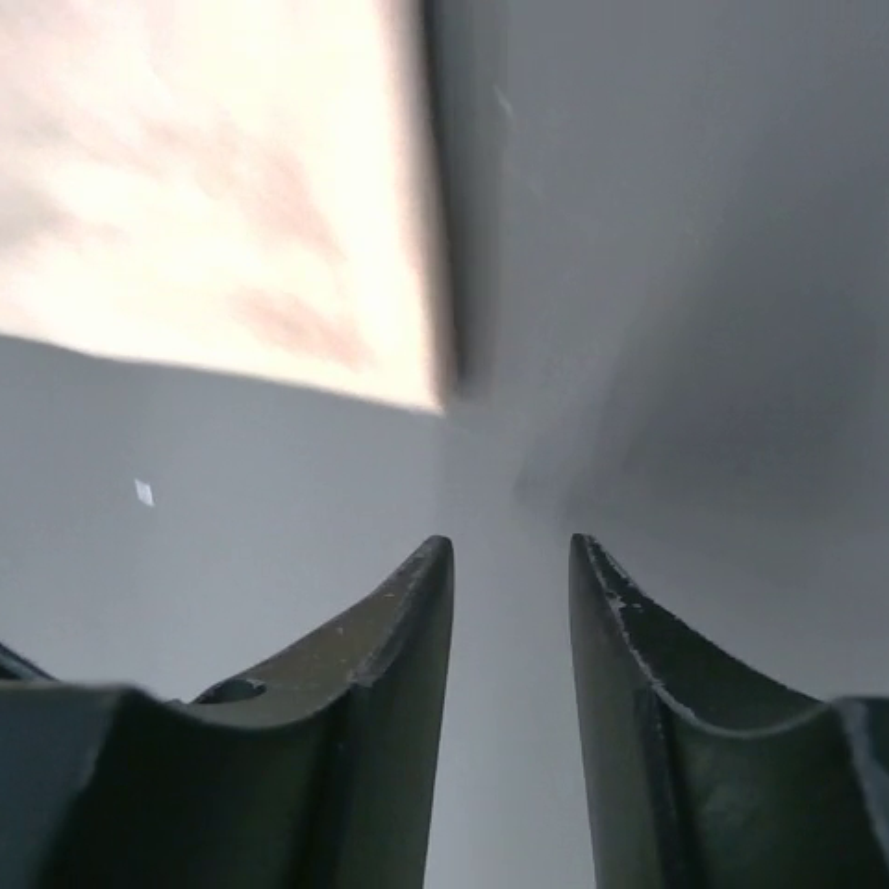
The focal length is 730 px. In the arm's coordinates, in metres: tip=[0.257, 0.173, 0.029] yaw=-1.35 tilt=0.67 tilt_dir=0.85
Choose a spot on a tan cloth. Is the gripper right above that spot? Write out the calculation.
Tan cloth: at (180, 180)
Going straight down, the gripper lands at: (548, 512)
Gap right in the image: about -0.093 m
Gap up in the image: about 0.071 m
Image right, in the arm's axes = (cos(yaw), sin(yaw)) = (cos(-1.35), sin(-1.35)) = (0.219, -0.976)
Image up, in the arm's axes = (-sin(yaw), cos(yaw)) = (0.976, 0.219)
Move = gap right * image right + gap up * image up = -0.093 * (0.219, -0.976) + 0.071 * (0.976, 0.219) = (0.049, 0.106) m
New position = tip + move = (0.257, 0.173) + (0.049, 0.106) = (0.306, 0.279) m
Distance to move = sqrt(0.049^2 + 0.106^2) = 0.117 m
Lined up (within 0.02 m)? 0.117 >= 0.02, so no
